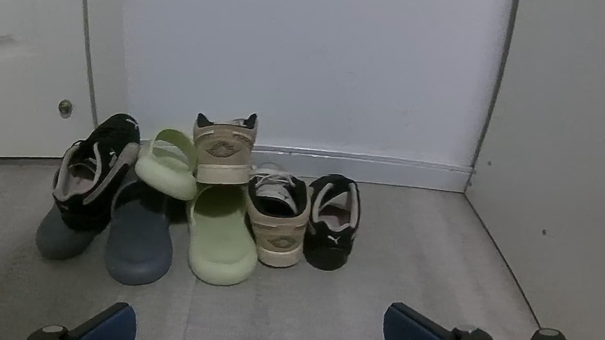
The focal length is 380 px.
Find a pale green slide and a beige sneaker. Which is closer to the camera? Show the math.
Pale green slide: pixel (222, 245), depth ≈ 54.6 cm
Beige sneaker: pixel (222, 144), depth ≈ 49.4 cm
Comparison: 49.4 < 54.6
Closer: beige sneaker
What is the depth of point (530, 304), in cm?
51.2
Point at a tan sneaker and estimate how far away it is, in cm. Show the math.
Pixel: (279, 199)
Edges: (249, 218), (308, 218)
Size in pixels = 308 - 249 = 59 px
True size ≈ 8.3 cm
Distance from the camera = focal length * true size / size in pixels = 380 * 8.3 / 59 = 53.5 cm
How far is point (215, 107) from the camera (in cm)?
69.9
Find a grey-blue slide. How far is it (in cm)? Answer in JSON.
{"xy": [138, 247], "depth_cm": 53.0}
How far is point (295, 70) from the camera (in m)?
0.656
